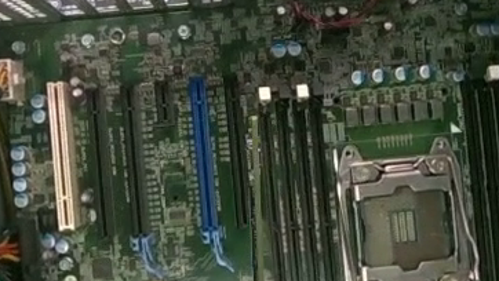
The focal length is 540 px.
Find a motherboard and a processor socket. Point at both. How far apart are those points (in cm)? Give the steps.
Motherboard: at (390, 190), depth ≈ 32.0 cm
Processor socket: at (408, 245), depth ≈ 32.4 cm
Offset across the image ≈ 3.6 cm
Depth offset = 32.4 - 32.0 = 0.4 cm
Distance = √(offset across the image² + depth offset²) = √(3.6² + 0.4²) = 3.6 cm
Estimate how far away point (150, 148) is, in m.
0.326
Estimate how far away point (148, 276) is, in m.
0.323
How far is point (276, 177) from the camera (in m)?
0.326
